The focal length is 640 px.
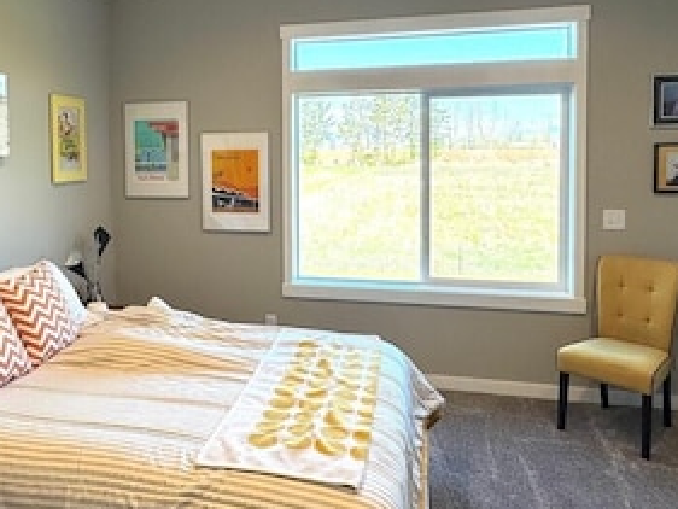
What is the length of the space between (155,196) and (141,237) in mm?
321

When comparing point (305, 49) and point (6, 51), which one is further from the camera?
point (305, 49)

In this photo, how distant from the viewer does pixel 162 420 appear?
81.2 inches

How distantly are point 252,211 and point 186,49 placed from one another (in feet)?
3.94

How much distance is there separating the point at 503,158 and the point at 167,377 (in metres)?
2.60

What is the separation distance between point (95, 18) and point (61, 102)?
756 millimetres

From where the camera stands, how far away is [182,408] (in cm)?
217

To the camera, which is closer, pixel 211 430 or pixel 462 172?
pixel 211 430

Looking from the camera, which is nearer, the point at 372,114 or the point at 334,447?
the point at 334,447

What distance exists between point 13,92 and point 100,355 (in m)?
1.65

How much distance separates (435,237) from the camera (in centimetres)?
428

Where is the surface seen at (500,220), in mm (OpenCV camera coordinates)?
(973, -241, 4207)

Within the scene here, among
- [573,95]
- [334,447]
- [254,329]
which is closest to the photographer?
[334,447]

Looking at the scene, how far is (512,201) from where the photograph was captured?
4.18 m

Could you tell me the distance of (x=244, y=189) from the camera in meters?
4.29

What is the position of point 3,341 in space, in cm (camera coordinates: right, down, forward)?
(-128, 33, 231)

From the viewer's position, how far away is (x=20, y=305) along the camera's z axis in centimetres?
258

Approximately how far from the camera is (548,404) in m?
4.16

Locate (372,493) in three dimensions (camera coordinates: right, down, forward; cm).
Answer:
(7, 61, 179)

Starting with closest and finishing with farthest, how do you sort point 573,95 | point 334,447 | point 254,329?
point 334,447, point 254,329, point 573,95

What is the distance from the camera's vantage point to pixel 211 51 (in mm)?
4138

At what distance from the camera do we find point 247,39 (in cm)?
410

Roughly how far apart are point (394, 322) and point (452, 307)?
37cm
